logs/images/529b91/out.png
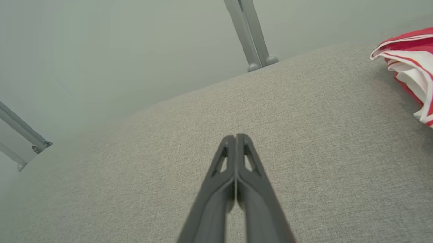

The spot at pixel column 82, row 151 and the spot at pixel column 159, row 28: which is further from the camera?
The spot at pixel column 159, row 28 lies farther out.
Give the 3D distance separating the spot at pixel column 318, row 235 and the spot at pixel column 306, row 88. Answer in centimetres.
Somewhere around 20.8 cm.
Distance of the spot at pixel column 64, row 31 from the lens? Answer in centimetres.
It's about 64.9 cm away.
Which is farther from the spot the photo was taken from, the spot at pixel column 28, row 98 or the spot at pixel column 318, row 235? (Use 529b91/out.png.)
The more distant is the spot at pixel column 28, row 98.
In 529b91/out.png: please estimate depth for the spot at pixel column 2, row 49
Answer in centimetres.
That's 69.0 cm.
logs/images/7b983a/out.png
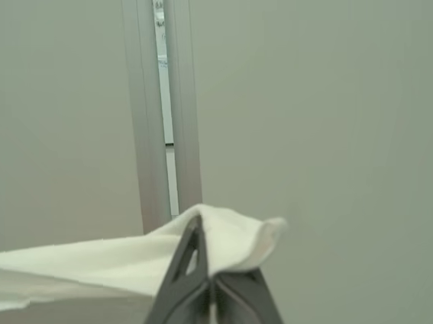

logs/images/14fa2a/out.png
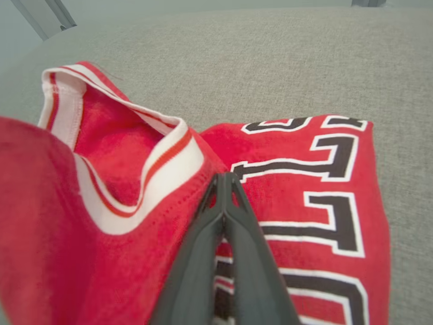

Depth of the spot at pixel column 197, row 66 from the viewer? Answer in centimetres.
Roughly 22.9 cm from the viewpoint.
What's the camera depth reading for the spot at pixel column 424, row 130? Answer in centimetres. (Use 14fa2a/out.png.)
13.8 cm from the camera.
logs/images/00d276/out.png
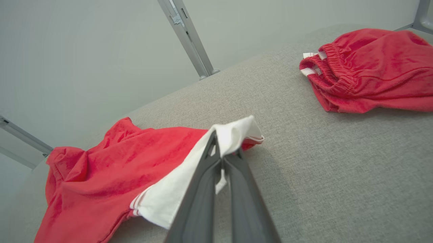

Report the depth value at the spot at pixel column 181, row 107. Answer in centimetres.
It's about 36.3 cm away.
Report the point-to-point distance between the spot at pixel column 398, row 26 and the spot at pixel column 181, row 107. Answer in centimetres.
Just about 105.9 cm.
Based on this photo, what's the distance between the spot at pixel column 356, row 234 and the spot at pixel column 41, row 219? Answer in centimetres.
~49.5 cm
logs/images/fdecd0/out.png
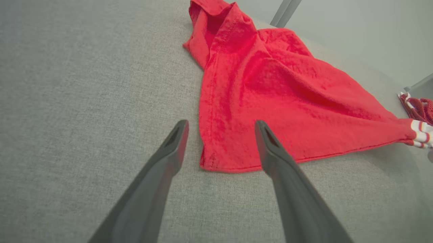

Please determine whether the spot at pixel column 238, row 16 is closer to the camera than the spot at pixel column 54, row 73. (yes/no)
No
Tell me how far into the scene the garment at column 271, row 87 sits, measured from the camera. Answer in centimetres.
23.0 cm or so.
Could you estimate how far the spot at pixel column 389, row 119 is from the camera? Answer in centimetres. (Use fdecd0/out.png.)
I'd estimate 25.5 cm.
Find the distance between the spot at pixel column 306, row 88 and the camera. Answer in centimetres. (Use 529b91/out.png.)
It's 33.6 cm away.
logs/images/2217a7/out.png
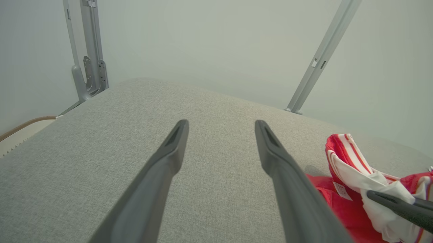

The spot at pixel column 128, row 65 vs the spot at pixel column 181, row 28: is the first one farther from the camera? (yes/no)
Yes
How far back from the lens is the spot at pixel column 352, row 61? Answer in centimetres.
Roughly 63.3 cm.
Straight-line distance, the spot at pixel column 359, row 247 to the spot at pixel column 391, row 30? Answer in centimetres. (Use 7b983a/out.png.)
It's about 21.3 cm.
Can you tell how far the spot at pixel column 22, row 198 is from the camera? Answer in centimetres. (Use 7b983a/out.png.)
Its depth is about 38.3 cm.
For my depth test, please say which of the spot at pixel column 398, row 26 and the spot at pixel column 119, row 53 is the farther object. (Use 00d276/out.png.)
The spot at pixel column 398, row 26 is further away.
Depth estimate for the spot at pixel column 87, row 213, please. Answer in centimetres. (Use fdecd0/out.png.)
It's roughly 12.8 cm from the lens.
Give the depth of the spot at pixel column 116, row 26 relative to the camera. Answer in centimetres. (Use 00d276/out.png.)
53.8 cm from the camera.
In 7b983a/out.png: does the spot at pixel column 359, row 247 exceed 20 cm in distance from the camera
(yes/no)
Yes
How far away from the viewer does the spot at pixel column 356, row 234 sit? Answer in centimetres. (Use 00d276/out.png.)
Roughly 13.6 cm from the viewpoint.
